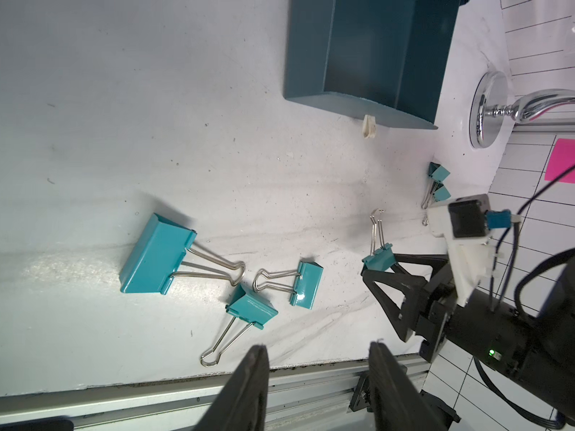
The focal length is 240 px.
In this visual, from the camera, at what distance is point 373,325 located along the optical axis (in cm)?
44.7

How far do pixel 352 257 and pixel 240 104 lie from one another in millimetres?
246

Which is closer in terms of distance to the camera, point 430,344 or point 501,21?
point 430,344

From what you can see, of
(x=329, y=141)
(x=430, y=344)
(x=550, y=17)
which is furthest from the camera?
(x=550, y=17)

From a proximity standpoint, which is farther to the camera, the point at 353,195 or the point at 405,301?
the point at 353,195

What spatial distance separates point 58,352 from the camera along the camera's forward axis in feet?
0.605

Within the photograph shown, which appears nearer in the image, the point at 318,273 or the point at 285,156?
the point at 285,156

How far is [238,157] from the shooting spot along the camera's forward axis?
0.726 ft

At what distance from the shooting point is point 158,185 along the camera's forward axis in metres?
0.193

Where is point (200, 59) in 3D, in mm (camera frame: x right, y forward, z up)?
(-63, 188, 109)

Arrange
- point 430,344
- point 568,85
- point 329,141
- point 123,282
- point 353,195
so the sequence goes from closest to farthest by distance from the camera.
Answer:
point 123,282, point 430,344, point 329,141, point 353,195, point 568,85

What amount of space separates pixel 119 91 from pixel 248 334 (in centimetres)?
23.8

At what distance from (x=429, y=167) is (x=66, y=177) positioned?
18.97 inches

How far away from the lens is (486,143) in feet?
1.689

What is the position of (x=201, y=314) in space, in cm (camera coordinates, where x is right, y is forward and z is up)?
(-8.0, 23.8, -8.8)

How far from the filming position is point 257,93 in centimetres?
21.7

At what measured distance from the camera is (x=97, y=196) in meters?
0.175

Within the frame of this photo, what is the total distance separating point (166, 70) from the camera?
7.03 inches

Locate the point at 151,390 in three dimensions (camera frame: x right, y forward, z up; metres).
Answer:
(-0.121, 0.231, -0.148)

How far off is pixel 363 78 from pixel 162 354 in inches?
13.31

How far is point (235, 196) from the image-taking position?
22.9cm

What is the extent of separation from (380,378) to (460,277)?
0.168 m

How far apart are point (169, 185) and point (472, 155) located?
63.3 centimetres
